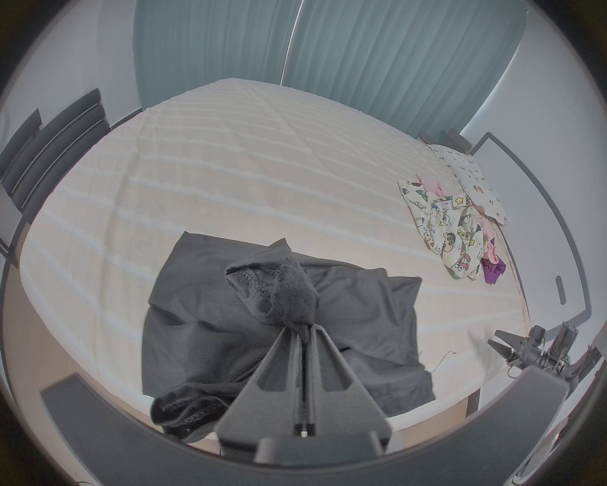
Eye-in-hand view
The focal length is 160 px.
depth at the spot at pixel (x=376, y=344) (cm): 18
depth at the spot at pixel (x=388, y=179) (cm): 43
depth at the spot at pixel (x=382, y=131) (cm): 72
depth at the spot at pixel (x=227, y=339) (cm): 14
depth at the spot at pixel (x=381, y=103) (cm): 103
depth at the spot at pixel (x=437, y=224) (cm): 34
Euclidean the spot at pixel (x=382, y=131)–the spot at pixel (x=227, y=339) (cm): 104
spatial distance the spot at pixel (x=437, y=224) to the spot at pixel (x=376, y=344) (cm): 35
